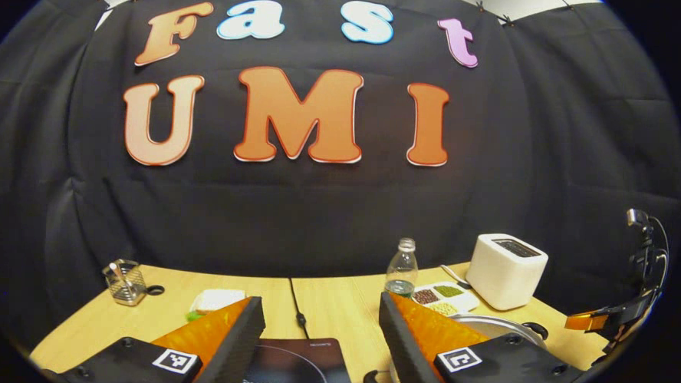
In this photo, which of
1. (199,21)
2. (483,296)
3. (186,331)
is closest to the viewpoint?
(186,331)

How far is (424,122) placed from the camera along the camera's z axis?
0.730 meters

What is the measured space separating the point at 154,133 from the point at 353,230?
725mm

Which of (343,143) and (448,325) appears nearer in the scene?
(448,325)

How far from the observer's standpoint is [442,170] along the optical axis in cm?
76.6

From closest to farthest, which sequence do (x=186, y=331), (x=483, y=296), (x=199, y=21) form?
(x=186, y=331) → (x=483, y=296) → (x=199, y=21)

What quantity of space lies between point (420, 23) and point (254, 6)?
0.614 meters

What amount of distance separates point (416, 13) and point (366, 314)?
112.4 cm

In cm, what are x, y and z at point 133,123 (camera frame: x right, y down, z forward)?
(-68.2, -26.0, 56.7)

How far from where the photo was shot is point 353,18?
64.1 centimetres

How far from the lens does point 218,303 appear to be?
1.312 ft

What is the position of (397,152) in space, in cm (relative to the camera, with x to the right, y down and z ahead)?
(17.6, -13.4, 72.7)

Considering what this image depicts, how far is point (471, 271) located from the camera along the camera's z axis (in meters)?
0.559

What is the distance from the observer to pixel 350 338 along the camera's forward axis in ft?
1.270

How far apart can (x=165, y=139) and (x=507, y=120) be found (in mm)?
1244

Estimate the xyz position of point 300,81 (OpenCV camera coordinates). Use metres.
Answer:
(-0.111, -0.363, 0.643)

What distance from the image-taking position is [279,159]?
2.181ft

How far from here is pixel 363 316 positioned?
460mm

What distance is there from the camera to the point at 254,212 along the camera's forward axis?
0.674 meters

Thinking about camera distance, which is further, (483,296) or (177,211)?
(177,211)

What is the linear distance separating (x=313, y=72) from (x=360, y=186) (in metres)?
0.412

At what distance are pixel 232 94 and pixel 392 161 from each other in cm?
53.1

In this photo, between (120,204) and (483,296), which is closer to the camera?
(483,296)
